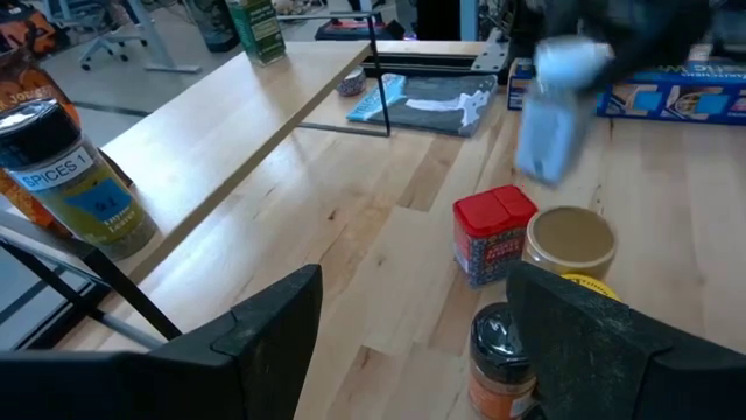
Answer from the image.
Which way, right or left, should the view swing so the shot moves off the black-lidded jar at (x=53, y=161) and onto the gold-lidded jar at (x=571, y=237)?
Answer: Right.
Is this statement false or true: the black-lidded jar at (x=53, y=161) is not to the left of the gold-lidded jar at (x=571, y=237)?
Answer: False.
